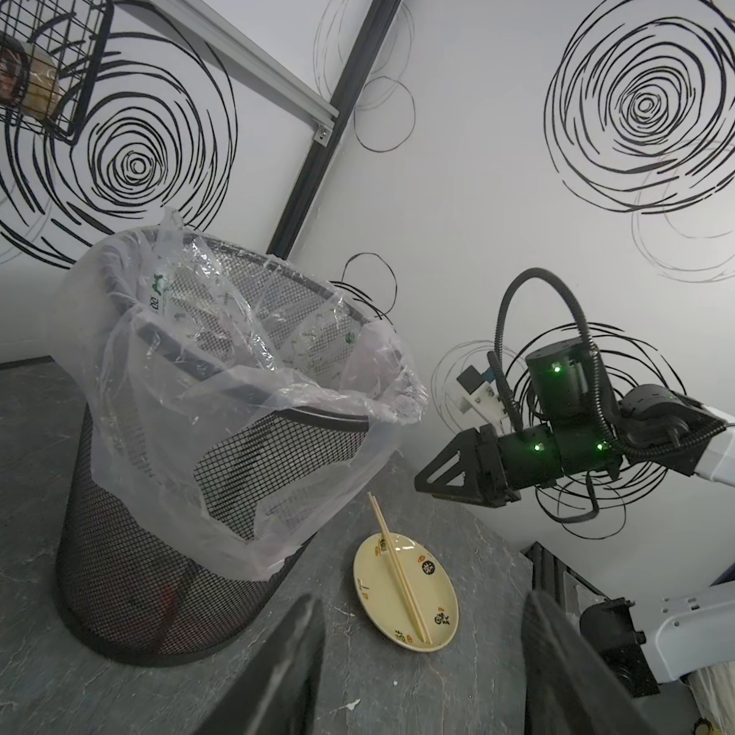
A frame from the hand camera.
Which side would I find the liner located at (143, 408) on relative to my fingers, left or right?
Left.
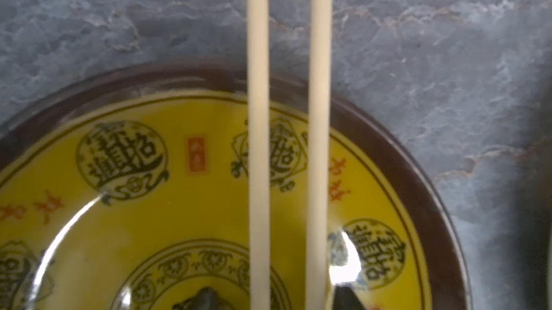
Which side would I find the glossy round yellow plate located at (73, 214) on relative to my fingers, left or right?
Left.
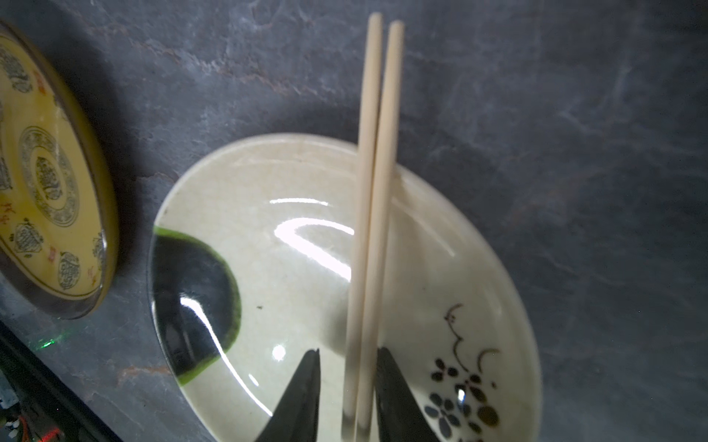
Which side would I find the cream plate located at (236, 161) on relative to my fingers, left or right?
Left.
